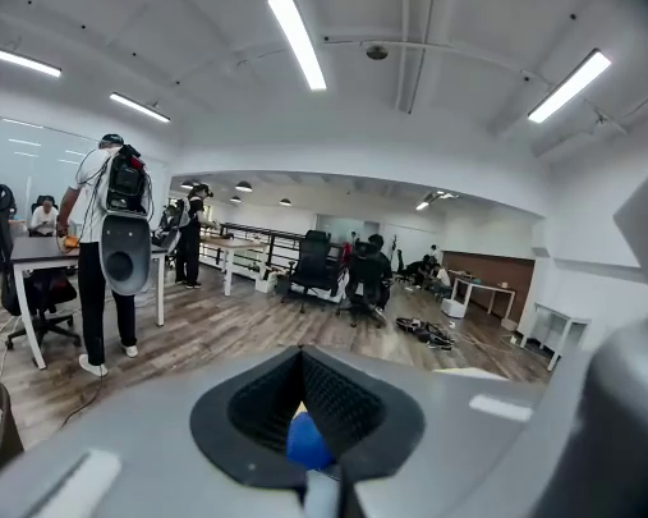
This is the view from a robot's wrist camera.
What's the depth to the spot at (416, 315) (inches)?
131.9 inches or so.
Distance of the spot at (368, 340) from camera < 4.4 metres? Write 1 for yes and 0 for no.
1
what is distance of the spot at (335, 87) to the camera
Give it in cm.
It's about 252.3 centimetres away.
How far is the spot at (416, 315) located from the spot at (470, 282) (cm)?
My estimate is 174.0 centimetres.
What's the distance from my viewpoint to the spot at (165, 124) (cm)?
It's roughly 301.6 centimetres from the lens.
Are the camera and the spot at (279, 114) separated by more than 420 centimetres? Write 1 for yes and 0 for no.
0
